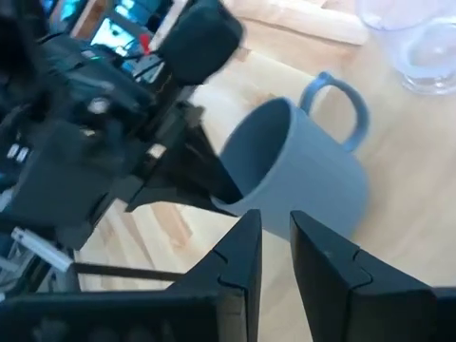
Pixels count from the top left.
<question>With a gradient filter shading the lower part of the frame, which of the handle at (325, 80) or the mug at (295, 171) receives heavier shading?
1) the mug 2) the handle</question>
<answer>1) the mug</answer>
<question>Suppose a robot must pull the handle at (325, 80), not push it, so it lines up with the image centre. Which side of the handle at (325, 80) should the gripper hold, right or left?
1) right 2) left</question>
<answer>2) left</answer>
